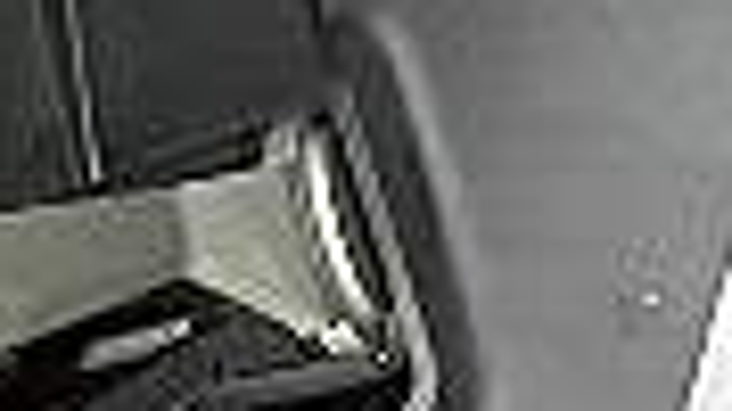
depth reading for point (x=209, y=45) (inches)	19.3
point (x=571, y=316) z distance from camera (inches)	16.6
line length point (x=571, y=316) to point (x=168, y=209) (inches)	10.1
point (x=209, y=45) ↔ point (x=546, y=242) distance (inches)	9.7
